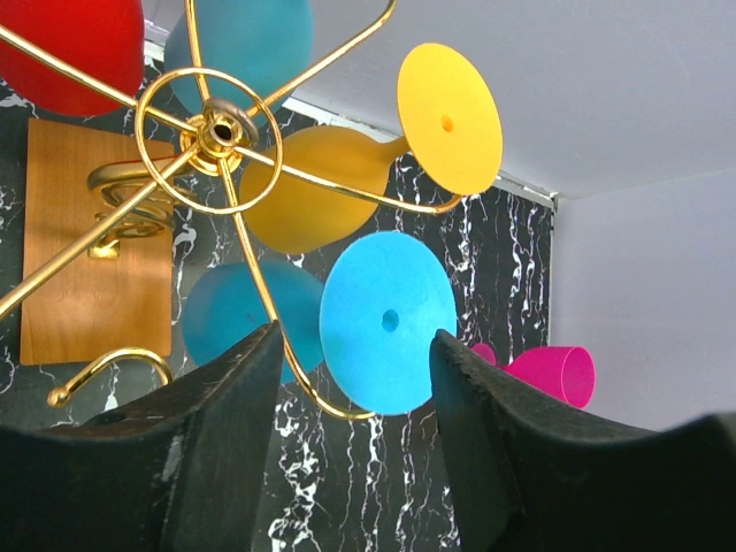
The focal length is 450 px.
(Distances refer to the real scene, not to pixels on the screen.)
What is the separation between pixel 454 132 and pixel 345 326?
115 mm

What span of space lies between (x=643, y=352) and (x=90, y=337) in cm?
80.1

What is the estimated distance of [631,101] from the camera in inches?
21.97

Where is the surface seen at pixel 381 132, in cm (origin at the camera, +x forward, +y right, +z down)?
(63.8, 3.0, -20.7)

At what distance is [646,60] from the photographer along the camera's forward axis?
48.0 cm

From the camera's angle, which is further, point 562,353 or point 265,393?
point 562,353

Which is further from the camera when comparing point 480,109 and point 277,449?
point 277,449

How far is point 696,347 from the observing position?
2.255 feet

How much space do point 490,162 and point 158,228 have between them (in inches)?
9.25

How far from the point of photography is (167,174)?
0.535 ft

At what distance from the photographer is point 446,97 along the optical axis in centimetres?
22.0

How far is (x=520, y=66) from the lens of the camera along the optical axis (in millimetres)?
503

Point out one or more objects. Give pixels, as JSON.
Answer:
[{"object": "yellow glass", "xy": [305, 213]}]

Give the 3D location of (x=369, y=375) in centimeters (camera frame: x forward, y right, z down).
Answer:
(17.7, 0.4, 3.8)

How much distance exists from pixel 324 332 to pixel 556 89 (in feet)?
1.701

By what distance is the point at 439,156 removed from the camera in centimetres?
21.1

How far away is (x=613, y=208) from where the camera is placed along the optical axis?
2.736 feet

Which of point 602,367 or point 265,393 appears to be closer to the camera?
point 265,393
